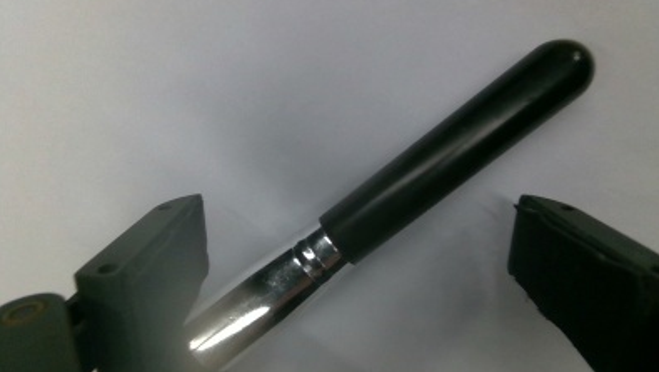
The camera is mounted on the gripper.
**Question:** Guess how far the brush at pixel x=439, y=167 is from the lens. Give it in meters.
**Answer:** 0.094 meters

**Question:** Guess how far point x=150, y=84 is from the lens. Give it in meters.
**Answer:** 0.118 meters

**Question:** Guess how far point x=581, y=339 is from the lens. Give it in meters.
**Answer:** 0.069 meters

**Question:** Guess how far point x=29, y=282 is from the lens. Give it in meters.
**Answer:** 0.131 meters

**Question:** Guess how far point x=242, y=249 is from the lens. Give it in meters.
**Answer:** 0.118 meters

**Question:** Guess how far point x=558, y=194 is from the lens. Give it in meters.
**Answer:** 0.104 meters

